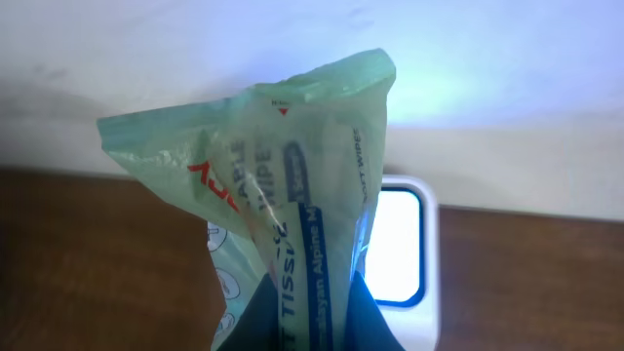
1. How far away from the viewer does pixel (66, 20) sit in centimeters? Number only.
23
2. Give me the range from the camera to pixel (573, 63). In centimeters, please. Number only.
17
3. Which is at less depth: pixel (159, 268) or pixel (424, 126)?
pixel (424, 126)
